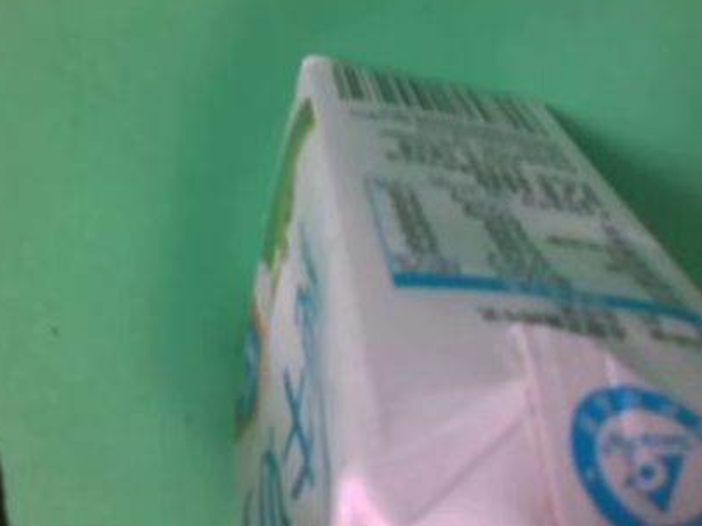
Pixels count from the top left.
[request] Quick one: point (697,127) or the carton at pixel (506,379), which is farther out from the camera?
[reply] point (697,127)
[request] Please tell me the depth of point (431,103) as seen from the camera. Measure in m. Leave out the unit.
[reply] 0.156
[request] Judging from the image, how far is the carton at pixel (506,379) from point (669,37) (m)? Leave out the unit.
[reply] 0.104
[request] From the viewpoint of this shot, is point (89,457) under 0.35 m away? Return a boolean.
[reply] true
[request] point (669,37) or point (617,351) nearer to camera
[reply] point (617,351)
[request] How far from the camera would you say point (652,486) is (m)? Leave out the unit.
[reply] 0.079
